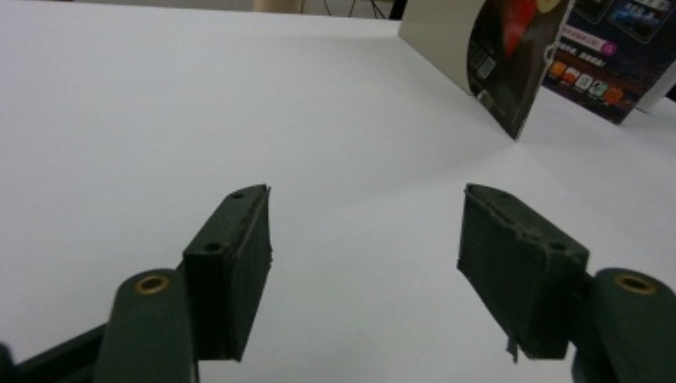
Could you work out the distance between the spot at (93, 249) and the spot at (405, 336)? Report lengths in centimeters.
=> About 13.3 cm, straight-line.
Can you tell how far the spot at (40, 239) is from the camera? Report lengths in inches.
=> About 6.0 in from the camera.
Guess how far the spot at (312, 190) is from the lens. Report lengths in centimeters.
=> The spot at (312, 190) sits about 20.8 cm away.
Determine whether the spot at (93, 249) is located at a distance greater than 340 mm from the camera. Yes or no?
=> No
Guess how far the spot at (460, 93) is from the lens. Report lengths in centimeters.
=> About 35.2 cm.
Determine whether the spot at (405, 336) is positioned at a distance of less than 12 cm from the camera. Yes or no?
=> No
